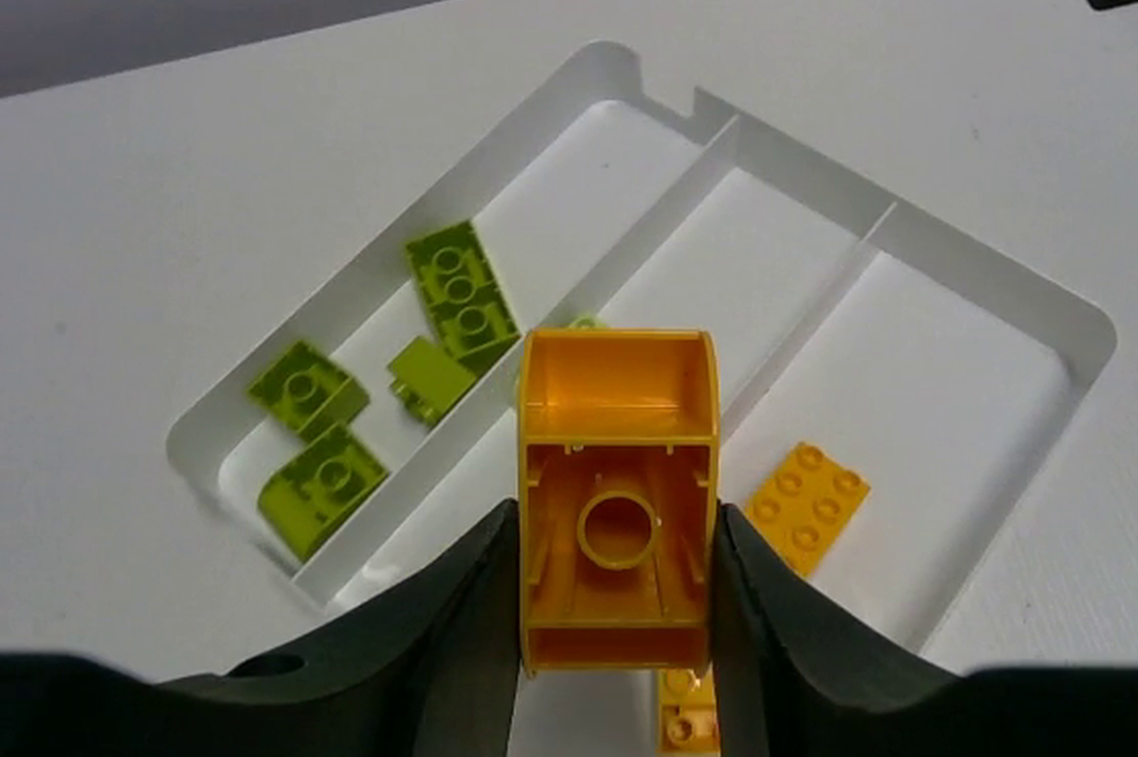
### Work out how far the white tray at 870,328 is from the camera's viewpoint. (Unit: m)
0.340 m

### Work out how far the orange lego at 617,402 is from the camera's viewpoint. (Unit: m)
0.145 m

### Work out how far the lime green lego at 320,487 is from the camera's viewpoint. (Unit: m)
0.300 m

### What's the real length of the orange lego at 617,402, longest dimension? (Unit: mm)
58 mm

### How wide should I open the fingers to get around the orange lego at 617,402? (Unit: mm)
32 mm

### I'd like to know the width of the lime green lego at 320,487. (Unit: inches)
1.7 in

